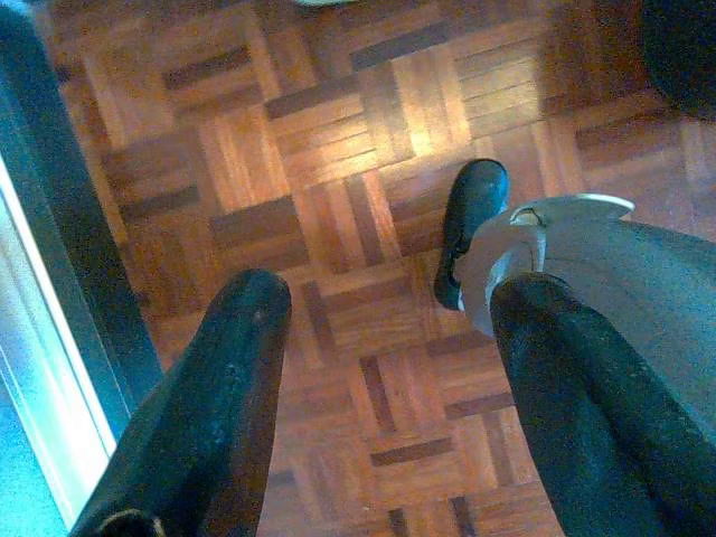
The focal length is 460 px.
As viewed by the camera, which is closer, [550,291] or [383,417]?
[550,291]

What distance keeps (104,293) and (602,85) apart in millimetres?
712

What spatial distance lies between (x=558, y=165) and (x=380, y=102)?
247 millimetres

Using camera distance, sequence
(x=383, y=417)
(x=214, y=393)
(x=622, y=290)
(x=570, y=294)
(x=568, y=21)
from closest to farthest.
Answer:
1. (x=214, y=393)
2. (x=570, y=294)
3. (x=622, y=290)
4. (x=568, y=21)
5. (x=383, y=417)

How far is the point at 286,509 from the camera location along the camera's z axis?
698 mm

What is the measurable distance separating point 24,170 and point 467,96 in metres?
0.559

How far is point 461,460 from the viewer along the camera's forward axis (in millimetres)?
662

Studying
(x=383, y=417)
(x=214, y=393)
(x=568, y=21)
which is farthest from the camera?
(x=383, y=417)

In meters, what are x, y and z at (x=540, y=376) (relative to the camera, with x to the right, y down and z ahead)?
(0.033, 0.019, 0.079)

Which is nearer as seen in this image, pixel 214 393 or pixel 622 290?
pixel 214 393

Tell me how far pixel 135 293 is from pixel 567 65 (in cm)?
66.4

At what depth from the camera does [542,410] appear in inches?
3.11

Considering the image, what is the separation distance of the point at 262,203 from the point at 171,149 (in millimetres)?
145

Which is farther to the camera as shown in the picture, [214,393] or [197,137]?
[197,137]

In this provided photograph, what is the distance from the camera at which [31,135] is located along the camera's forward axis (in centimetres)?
56.0

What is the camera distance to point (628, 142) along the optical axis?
0.571 metres

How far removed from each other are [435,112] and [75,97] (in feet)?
1.608

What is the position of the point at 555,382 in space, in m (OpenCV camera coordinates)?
(0.033, 0.019, 0.074)

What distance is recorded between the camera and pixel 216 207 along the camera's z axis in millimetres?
620

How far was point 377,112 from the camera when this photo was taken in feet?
1.920

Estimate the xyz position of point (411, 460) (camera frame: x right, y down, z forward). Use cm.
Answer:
(8.0, 28.7, 66.8)

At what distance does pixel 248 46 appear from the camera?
58.2cm

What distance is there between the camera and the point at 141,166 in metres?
0.619
